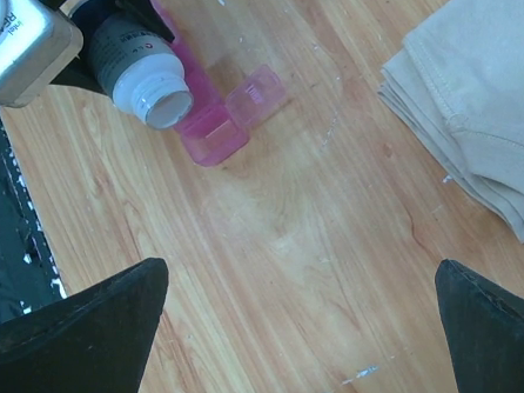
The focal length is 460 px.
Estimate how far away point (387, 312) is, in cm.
29.3
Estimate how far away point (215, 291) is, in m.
0.32
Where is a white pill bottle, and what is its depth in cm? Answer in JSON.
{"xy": [136, 68], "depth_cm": 27.2}
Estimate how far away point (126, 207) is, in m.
0.34
